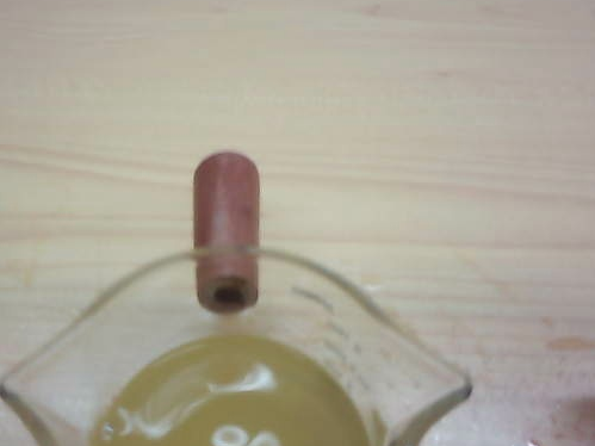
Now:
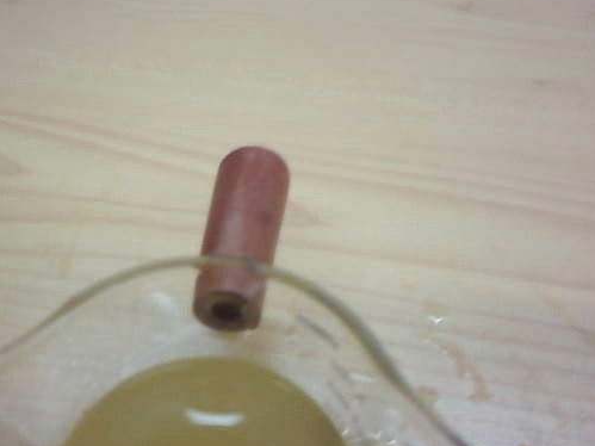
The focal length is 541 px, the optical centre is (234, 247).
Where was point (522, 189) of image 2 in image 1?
[436, 168]
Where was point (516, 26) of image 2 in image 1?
[420, 27]
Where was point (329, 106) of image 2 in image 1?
[261, 111]
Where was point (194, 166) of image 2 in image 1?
[142, 176]
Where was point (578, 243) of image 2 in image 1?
[487, 210]
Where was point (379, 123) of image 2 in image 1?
[307, 122]
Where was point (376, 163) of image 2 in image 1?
[308, 159]
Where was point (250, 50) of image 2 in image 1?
[182, 66]
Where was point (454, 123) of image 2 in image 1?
[373, 117]
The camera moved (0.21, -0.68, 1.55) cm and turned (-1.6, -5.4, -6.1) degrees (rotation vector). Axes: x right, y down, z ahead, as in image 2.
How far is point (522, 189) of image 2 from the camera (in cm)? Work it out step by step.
In image 1: (436, 168)
Lens distortion: small
Corrected for the turn = (436, 168) rotated by (1.6, 5.4, 6.1) degrees = (506, 175)
Parallax in x = 506 - 522 = -16 px
Pixels from centre = 506 - 234 = 272 px
Depth = (focal length * move right - pixels from centre * move ahead) / parallax = (541 * 0.21 - 272 * 1.55) / (-16) = (113.61 - 421.6) / (-16) = -307.99 / (-16) = 19.2 cm
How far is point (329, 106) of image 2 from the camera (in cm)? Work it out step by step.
In image 1: (261, 111)
Lens distortion: small
Corrected for the turn = (261, 111) rotated by (1.6, 5.4, 6.1) degrees = (328, 100)
Parallax in y = 100 - 106 = -6 px, too small to triangulate
Estimated depth ≈ 23.7 cm
